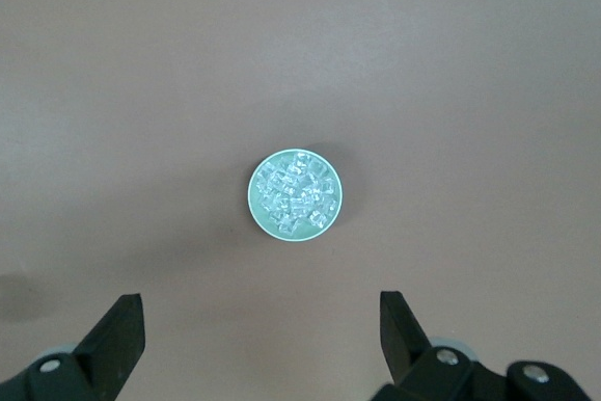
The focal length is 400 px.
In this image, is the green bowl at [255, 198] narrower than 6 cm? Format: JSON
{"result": false}
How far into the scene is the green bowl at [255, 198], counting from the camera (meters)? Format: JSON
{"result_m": 0.586}
